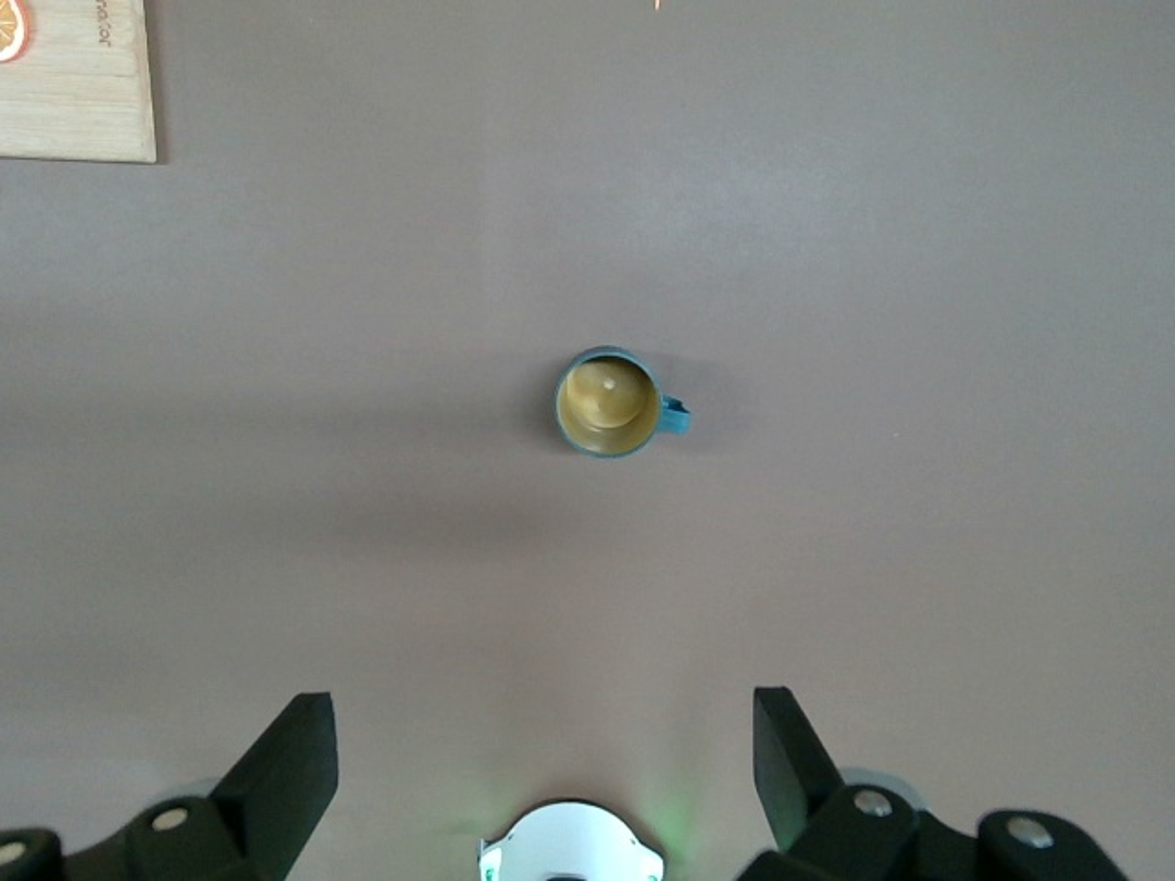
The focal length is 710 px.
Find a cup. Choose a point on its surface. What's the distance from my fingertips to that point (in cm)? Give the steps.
Where the fingertips would meet: at (545, 702), depth ≈ 16.4 cm
Cup: at (614, 404), depth ≈ 62.6 cm
Forward = object depth − fingertip depth = 62.6 − 16.4 = 46.2 cm
Right of the fingertips ≈ 3.0 cm
Down from the fingertips ≈ -9.4 cm
Straight-line distance = √(forward² + right² + down²) = √(46.2² + 3.0² + (-9.4)²) = 47.2 cm
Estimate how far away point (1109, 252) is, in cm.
59.4
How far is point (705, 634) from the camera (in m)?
0.678
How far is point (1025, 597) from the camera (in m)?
0.661
